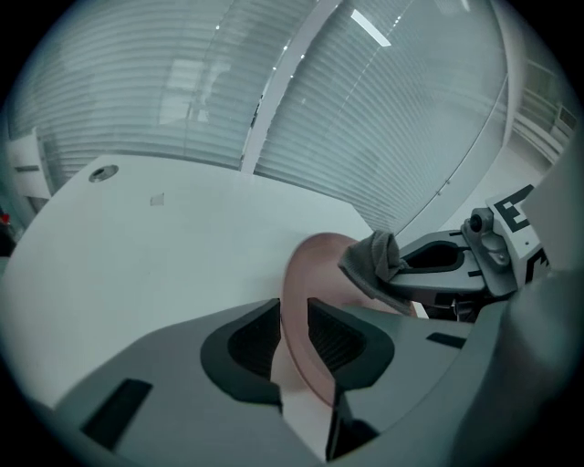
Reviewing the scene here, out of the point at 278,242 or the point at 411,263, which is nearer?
the point at 411,263

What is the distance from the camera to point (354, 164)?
0.396m

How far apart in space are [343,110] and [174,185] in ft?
1.344

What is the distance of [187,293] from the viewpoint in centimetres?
11.0

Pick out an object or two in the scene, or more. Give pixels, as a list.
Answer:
- round pink plate [318, 273]

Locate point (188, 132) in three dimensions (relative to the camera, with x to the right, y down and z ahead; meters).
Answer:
(-0.234, -0.224, 0.222)

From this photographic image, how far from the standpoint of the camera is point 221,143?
26.7 centimetres

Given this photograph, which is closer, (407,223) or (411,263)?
(411,263)

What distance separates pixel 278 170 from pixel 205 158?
0.628ft

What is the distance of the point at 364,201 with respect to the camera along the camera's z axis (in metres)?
0.534

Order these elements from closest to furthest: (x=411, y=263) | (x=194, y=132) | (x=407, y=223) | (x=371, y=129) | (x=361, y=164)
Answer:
(x=411, y=263) < (x=194, y=132) < (x=371, y=129) < (x=361, y=164) < (x=407, y=223)

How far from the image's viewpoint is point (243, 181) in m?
0.278

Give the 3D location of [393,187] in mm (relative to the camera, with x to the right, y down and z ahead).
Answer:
(444, -201, 513)

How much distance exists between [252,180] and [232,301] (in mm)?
259

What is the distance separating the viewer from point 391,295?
0.119m

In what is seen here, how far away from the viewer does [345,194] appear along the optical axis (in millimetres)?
484

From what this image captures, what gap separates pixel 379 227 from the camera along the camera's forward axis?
726 mm

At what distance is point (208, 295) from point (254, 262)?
0.068 meters
